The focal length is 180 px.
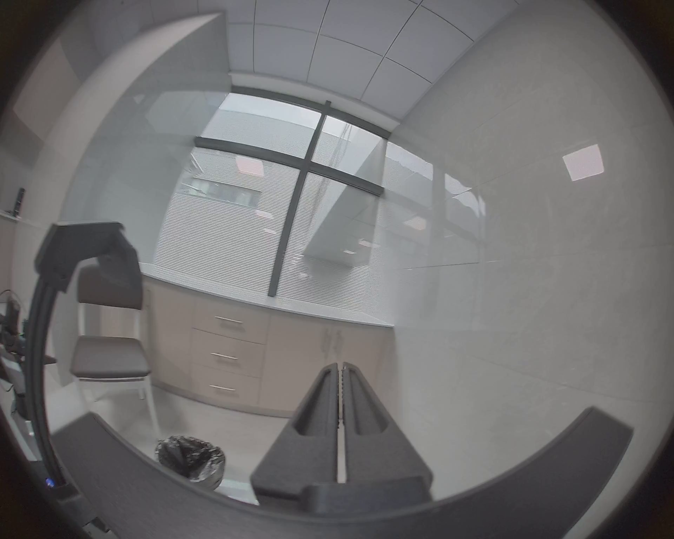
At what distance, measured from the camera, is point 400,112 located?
4.981 ft

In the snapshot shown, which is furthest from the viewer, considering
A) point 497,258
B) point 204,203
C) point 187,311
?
point 204,203

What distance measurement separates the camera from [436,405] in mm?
667

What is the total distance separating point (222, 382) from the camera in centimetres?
88.9

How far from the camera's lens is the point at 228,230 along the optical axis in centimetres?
139.1

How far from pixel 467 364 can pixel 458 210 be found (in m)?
0.74

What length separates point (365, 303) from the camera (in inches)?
64.27

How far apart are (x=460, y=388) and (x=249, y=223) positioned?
5.784 feet

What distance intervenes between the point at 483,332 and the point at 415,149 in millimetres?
1431

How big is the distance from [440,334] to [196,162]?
2.35 m

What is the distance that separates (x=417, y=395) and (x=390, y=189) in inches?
64.02

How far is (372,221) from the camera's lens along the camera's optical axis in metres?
1.72

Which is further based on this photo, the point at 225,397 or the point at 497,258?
the point at 225,397

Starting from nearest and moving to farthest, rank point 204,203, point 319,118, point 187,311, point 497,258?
point 497,258 → point 187,311 → point 204,203 → point 319,118

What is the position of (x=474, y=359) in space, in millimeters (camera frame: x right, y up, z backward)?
(558, -357, -580)

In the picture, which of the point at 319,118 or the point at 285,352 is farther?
the point at 319,118

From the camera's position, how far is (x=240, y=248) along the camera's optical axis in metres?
1.41

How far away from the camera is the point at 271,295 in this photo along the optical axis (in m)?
1.41

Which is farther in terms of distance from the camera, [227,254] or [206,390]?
[227,254]

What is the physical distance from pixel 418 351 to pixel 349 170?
1.70m

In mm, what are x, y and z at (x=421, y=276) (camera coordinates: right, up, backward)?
(505, -34, -1020)

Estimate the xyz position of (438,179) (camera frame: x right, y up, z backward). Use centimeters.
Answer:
(65.0, 58.1, -99.4)

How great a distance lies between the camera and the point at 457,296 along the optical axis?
2.450 feet
